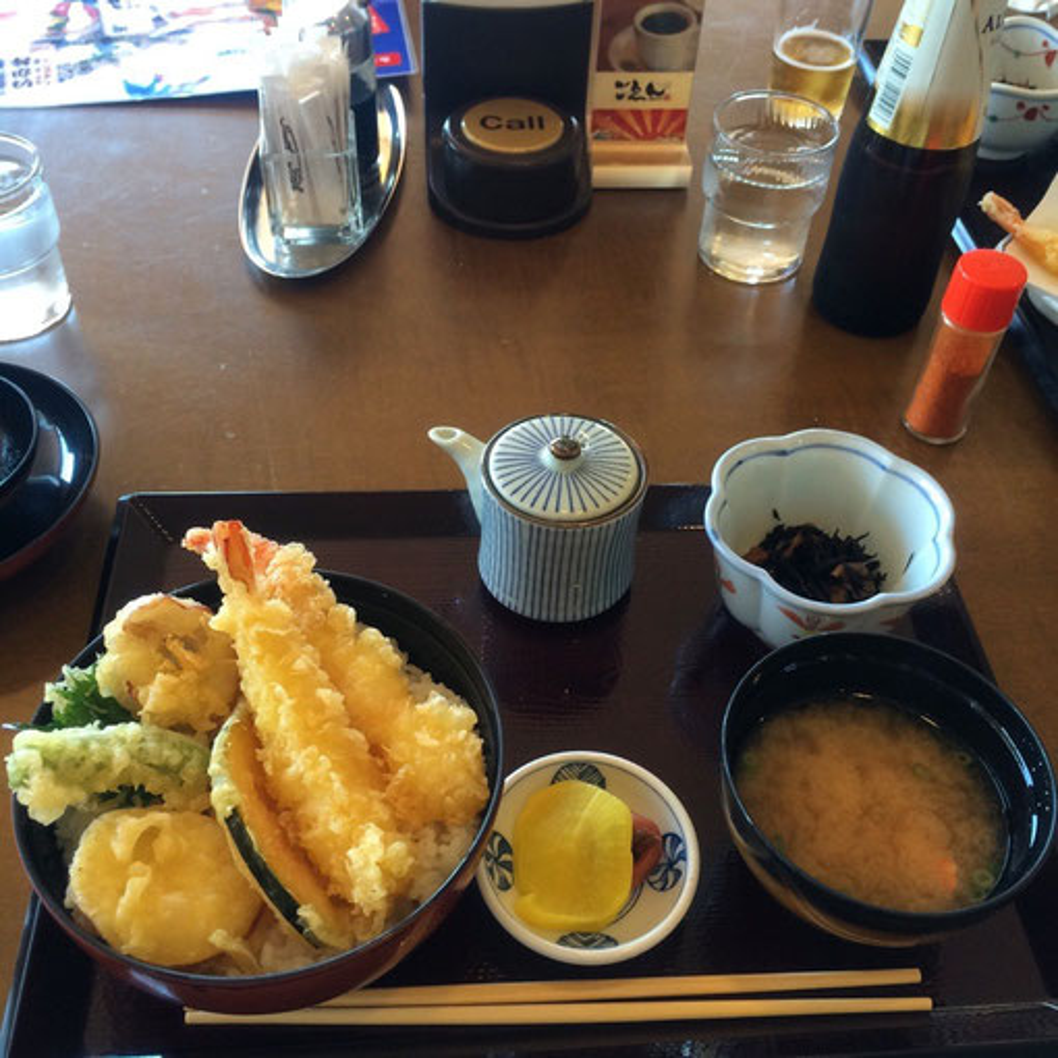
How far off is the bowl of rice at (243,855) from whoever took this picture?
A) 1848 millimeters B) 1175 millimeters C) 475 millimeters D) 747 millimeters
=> C)
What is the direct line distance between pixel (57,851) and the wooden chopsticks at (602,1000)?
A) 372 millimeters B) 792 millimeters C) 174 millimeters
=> C)
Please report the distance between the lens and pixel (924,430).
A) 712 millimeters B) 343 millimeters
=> A)
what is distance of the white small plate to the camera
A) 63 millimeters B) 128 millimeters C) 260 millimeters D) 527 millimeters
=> D)
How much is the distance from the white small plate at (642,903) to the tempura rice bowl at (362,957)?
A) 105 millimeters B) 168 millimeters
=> A)
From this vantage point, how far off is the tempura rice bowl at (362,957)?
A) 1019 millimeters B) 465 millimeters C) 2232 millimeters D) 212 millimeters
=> B)
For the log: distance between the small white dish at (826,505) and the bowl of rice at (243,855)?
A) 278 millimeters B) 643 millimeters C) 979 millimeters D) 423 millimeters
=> A)
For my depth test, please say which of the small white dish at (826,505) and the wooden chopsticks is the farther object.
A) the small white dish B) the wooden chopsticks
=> A)
